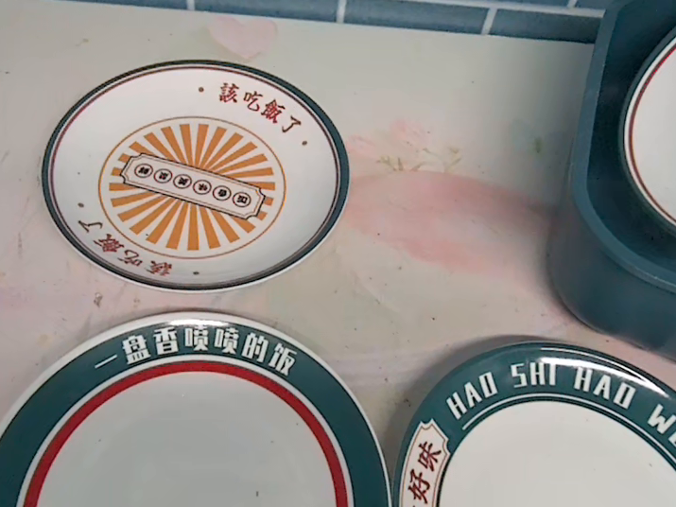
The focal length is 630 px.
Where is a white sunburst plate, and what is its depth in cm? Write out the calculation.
Pixel: (198, 160)
Edges: (43, 175), (347, 175)
Apparent size = 347 − 43 = 304 px
Physical size ≈ 18.2 cm
Depth = focal length × physical size ÷ apparent size = 630 × 18.2 ÷ 304 = 37.7 cm
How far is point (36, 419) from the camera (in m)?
0.297
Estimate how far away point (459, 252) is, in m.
0.391
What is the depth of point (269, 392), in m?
0.326
